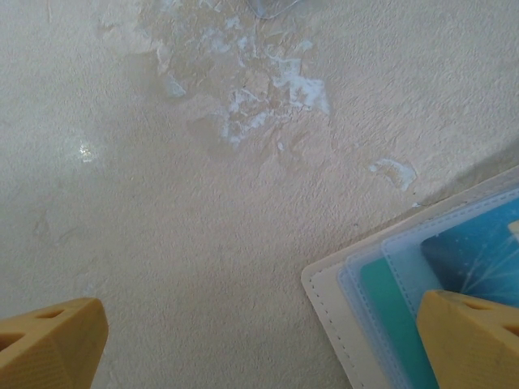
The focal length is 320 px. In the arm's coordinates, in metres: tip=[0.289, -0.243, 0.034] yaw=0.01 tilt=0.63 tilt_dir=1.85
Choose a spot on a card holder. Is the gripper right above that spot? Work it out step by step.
Card holder: pixel (331, 301)
Spot straight below the gripper: (269, 296)
Error right in the image ~ 0.022 m
Error up in the image ~ 0.000 m
Image right, in the arm's axes = (cos(yaw), sin(yaw)) = (cos(0.01), sin(0.01)) = (1.000, 0.010)
Image up, in the arm's axes = (-sin(yaw), cos(yaw)) = (-0.010, 1.000)
Move = error right * image right + error up * image up = 0.022 * (1.000, 0.010) + 0.000 * (-0.010, 1.000) = (0.022, 0.000) m
Goal = tip + move = (0.289, -0.243) + (0.022, 0.000) = (0.311, -0.243) m
Distance to move = sqrt(0.022**2 + 0.000**2) = 0.022 m
Lined up (within 0.02 m)? 0.022 >= 0.02, so no
